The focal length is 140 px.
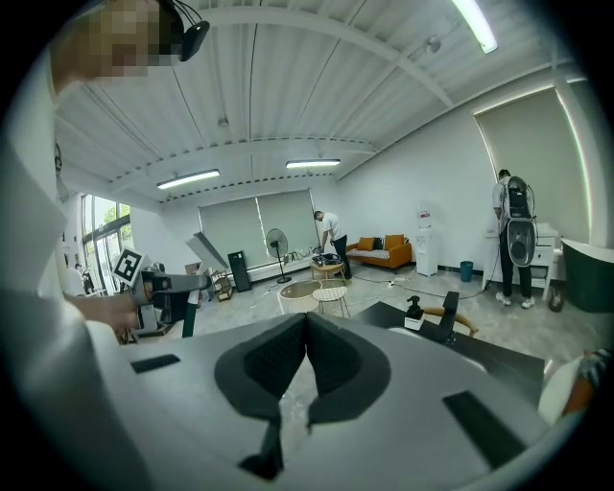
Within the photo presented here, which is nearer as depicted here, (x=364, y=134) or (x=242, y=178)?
(x=364, y=134)

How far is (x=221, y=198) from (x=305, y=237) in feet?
9.039

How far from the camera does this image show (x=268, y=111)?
57.10 inches

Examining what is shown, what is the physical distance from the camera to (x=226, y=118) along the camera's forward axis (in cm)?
135.0

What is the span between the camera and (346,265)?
2.967 m

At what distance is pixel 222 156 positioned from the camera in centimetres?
191.4

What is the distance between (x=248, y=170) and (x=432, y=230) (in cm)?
394.8

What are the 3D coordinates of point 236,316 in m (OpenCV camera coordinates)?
(-1.228, 1.276, 2.230)

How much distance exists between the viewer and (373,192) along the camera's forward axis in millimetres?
3345

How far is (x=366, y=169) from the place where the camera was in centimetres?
337.6

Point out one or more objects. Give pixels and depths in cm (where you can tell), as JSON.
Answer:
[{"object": "tap", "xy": [450, 316]}, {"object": "squeegee blade", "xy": [207, 251], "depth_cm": 20.8}, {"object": "soap bottle", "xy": [412, 313], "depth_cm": 45.6}]

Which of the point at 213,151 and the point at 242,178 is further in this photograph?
the point at 242,178

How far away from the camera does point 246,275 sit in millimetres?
3432

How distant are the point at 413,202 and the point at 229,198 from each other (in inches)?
176.79

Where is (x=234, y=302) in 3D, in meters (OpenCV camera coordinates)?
(-1.575, 1.280, 2.843)

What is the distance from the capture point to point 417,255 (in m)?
2.281

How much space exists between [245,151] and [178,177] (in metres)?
1.208

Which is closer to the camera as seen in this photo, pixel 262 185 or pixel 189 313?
pixel 189 313
